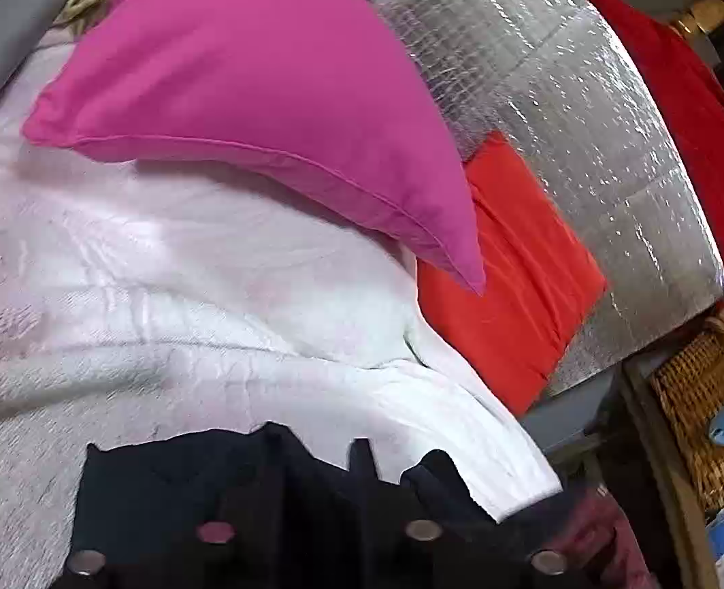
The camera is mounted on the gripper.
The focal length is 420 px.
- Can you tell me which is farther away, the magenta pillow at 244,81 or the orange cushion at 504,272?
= orange cushion
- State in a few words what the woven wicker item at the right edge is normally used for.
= Holding or storing things
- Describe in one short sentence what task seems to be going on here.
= The gripper seems to be tidying or arranging the cushions and bedding.
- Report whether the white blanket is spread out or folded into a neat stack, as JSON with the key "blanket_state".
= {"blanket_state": "spread out"}
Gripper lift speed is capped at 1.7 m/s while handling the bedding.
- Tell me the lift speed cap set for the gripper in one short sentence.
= The gripper's lift speed is capped at 1.7 m/s.
